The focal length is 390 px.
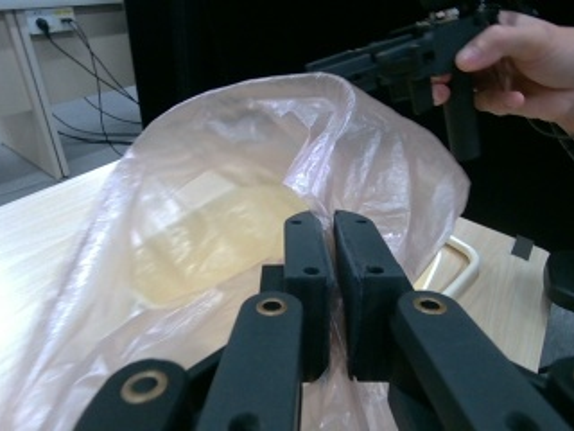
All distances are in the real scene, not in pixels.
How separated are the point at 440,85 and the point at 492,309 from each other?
0.25 m

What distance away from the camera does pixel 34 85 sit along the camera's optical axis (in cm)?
152.9

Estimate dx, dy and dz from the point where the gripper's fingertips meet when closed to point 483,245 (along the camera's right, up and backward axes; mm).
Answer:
(241, -31, -382)

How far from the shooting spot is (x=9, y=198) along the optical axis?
1655mm

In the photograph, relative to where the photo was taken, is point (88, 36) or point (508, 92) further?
point (88, 36)

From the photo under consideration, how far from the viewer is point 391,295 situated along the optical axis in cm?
7.7

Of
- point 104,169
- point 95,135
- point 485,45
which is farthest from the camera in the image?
point 95,135

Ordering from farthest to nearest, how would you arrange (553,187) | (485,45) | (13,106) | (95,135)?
(95,135), (13,106), (553,187), (485,45)

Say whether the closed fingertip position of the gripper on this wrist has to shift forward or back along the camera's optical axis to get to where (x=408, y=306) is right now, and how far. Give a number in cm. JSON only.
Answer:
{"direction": "back", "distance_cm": 4.4}

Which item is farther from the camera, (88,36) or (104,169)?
(88,36)

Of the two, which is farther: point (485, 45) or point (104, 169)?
point (104, 169)

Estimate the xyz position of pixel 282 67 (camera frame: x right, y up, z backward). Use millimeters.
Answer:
(-14, 491, -1292)

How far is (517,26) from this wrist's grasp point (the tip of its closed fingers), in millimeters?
240

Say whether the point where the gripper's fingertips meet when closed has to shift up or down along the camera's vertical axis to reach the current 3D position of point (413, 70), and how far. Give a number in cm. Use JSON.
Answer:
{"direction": "up", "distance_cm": 10.4}

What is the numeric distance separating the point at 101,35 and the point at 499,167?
1596 millimetres

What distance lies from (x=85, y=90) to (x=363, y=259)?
1920 mm

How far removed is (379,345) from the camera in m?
0.08

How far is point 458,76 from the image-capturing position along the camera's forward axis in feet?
0.95

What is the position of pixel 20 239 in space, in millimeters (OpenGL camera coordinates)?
(-303, -28, -445)

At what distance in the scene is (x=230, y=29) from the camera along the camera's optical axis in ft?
4.53

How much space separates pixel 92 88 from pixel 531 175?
5.591 feet

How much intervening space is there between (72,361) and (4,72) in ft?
5.18

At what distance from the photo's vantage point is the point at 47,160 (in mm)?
1770

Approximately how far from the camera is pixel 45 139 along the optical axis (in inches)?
65.64

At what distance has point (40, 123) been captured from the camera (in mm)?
1618

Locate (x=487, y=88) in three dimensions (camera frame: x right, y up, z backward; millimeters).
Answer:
(155, 98, -297)

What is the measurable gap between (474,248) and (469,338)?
47.6 cm
